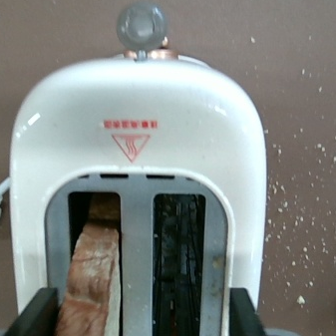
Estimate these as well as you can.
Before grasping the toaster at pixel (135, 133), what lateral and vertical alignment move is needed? Left: 4mm and up: 71mm.
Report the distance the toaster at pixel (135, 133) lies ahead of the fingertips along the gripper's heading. 14mm.
